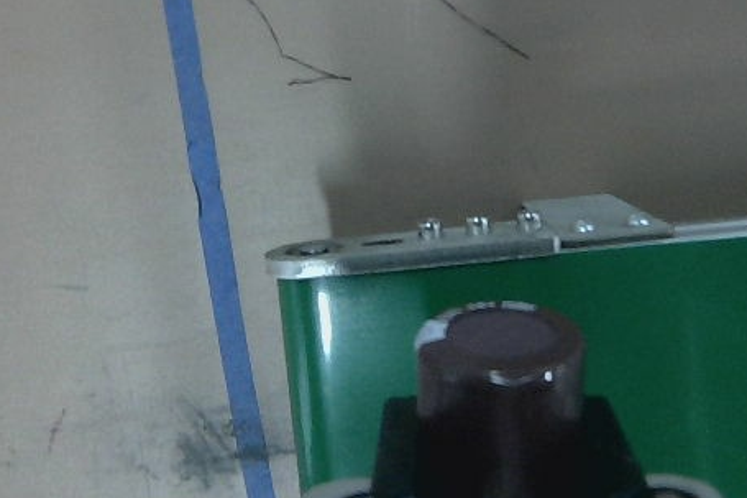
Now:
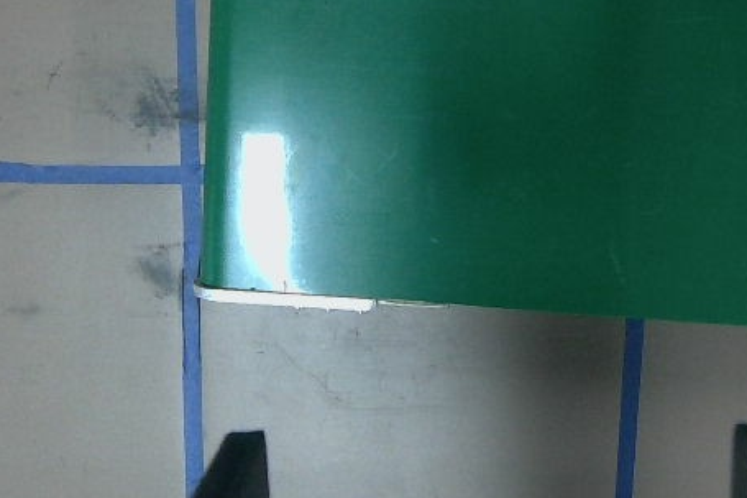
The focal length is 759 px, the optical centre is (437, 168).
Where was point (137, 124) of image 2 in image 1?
[182, 476]
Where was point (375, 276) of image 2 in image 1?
out of view
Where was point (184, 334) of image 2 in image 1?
out of view
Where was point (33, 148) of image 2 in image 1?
out of view
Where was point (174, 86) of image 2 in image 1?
[228, 416]
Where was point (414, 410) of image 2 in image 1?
out of view
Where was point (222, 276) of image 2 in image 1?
out of view
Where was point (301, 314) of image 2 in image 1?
out of view
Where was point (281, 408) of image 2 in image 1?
out of view
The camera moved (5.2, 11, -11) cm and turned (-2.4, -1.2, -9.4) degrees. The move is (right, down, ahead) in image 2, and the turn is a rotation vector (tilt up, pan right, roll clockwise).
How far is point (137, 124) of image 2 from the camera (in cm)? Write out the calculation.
In image 1: (182, 476)
Lens distortion: small
Without the rotation = (182, 476) rotated by (2.4, 1.2, 9.4) degrees = (160, 394)
Shift in y = 394 − 124 = 270 px
Pixels from centre = 394 − 168 = 226 px
Depth = (focal length × move down − pixels from centre × move ahead) ÷ shift = (759 × 11 − 226 × (-11)) ÷ 270 = (8349 − (-2486)) ÷ 270 = 10835 ÷ 270 = 40.1 cm
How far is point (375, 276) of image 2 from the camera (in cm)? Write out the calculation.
In image 1: out of view, so can't triangulate
Depth by eye ≈ 33.7 cm
